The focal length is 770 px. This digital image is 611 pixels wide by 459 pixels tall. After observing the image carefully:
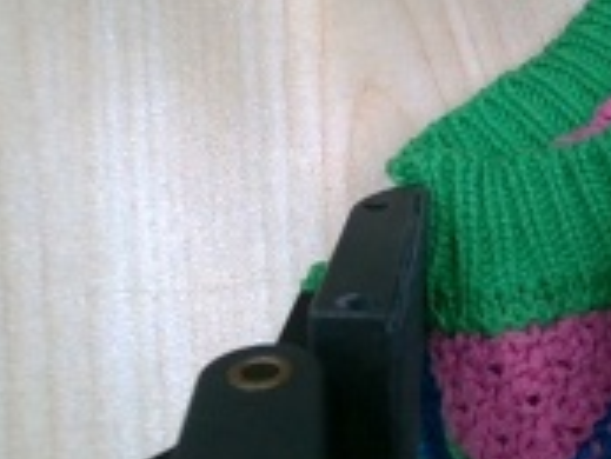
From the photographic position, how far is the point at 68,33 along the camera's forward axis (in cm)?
14.7

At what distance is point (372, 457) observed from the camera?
0.071m

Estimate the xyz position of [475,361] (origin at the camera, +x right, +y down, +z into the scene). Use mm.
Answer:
(20, 16, 90)

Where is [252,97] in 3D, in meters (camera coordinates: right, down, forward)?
(-0.009, -0.023, 0.136)

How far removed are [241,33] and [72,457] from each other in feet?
0.243

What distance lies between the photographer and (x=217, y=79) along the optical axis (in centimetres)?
13.9

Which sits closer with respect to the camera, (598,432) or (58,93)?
(598,432)

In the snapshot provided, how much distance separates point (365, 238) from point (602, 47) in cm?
5.8

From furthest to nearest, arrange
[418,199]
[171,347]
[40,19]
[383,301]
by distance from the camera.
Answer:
[40,19]
[171,347]
[418,199]
[383,301]

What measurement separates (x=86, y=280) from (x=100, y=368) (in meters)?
0.014

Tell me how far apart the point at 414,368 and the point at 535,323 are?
0.059 ft

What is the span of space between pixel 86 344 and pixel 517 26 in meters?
0.088

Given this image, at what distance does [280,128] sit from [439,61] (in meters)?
0.030

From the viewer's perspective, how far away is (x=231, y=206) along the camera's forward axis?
13.1cm

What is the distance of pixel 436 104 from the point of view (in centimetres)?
12.9

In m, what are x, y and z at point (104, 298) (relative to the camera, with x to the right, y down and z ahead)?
(-0.031, 0.011, 0.130)

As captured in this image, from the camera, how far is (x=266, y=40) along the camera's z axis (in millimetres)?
139

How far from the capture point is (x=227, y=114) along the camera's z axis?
136mm

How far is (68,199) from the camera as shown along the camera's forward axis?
0.136m

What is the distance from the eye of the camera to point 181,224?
131 millimetres

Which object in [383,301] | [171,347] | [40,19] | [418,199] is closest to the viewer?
[383,301]

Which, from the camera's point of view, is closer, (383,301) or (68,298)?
(383,301)

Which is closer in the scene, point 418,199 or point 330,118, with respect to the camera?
point 418,199
